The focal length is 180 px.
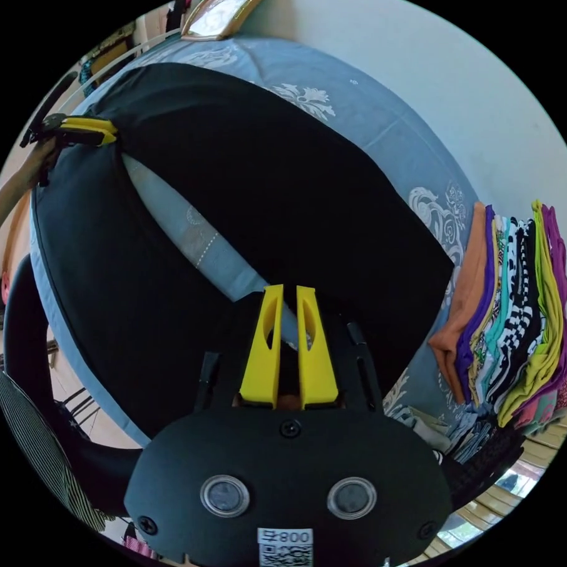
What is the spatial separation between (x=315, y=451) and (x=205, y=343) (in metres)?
0.201

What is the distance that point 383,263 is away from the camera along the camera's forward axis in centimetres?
24.1

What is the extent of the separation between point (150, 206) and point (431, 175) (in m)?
0.553

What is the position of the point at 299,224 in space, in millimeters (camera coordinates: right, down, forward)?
(20, -76, 222)

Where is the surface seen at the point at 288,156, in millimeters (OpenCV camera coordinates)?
(5, -187, 223)

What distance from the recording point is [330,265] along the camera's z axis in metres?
0.226

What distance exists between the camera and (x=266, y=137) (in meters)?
0.221

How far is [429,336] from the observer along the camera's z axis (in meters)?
0.255

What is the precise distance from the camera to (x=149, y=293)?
192mm

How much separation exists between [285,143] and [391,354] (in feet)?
1.229

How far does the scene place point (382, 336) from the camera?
23.8cm

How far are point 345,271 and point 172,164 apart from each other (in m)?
0.303

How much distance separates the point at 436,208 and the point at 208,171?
17.11 inches

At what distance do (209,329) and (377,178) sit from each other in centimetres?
34.9

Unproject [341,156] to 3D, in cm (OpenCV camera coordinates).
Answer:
(9.1, -20.8, 23.6)

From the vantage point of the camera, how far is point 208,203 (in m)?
0.210

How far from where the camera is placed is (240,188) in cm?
21.5

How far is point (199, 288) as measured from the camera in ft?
0.676
